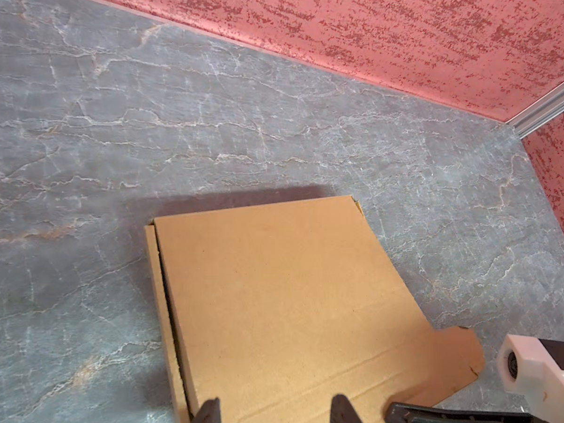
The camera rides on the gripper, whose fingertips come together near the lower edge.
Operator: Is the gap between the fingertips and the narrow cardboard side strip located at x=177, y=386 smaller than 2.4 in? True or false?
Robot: false
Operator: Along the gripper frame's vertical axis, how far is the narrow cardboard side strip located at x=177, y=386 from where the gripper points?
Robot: down 2.9 in
